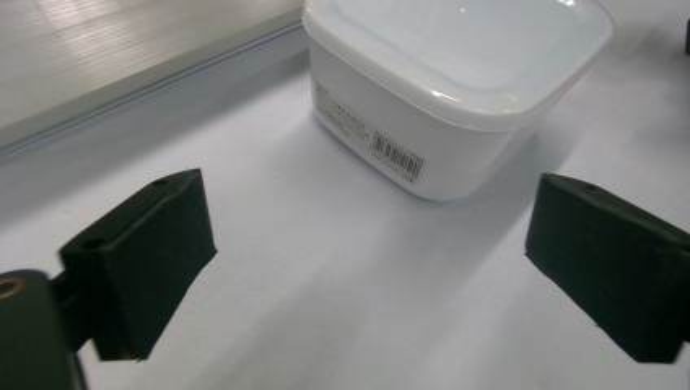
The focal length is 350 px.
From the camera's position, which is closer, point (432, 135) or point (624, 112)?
point (432, 135)

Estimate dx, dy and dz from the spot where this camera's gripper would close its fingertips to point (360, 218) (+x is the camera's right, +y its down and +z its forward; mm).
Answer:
(-3, 5, 51)

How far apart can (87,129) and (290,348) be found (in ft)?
0.52

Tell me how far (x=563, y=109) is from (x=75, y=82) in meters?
0.28

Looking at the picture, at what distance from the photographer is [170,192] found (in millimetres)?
80

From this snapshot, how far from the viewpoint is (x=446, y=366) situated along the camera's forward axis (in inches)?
5.00

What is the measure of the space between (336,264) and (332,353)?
36mm

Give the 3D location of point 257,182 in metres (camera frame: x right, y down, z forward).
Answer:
(-0.042, -0.006, 0.172)

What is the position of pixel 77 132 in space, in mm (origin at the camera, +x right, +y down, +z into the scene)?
(-139, -32, 183)

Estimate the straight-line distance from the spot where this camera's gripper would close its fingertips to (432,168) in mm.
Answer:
49

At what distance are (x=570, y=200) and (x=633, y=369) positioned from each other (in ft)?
0.33

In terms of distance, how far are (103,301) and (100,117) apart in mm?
167

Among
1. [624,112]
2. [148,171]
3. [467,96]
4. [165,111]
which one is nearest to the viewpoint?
[467,96]

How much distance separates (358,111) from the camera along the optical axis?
0.16 m

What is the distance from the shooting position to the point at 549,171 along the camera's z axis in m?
0.19

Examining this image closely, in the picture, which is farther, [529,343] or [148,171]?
[148,171]

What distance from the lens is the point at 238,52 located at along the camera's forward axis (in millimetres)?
231

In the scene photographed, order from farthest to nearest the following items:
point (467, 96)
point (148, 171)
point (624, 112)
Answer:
point (624, 112), point (148, 171), point (467, 96)

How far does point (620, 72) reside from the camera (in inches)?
9.88

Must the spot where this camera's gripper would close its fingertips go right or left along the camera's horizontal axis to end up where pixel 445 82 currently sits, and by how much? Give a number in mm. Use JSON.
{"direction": "right", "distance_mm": 24}

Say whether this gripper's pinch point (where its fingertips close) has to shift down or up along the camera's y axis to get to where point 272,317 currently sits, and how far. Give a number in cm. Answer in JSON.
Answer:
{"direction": "down", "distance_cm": 4.0}

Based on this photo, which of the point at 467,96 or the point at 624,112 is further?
the point at 624,112

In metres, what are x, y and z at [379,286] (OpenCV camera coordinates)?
(0.015, 0.038, 0.144)

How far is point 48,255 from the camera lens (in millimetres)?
142

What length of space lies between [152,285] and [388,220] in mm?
110

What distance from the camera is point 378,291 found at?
0.467 ft

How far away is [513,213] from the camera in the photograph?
0.17 metres
